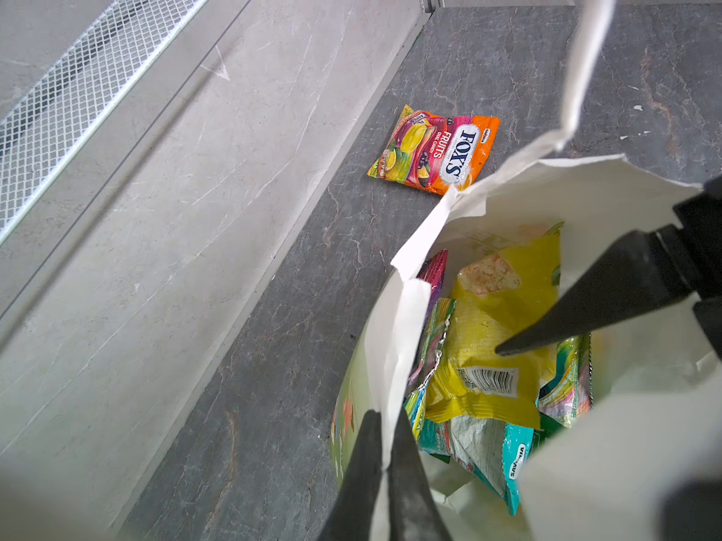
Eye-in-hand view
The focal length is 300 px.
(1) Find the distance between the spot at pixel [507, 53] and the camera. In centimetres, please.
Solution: 46.0 cm
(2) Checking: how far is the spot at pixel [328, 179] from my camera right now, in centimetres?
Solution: 52.0 cm
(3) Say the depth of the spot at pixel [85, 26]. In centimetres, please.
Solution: 27.6 cm
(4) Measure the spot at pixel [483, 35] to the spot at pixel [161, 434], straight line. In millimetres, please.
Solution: 780 mm
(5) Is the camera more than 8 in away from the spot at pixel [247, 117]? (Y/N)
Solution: Y
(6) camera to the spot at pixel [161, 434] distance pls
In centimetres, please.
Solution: 46.9 cm
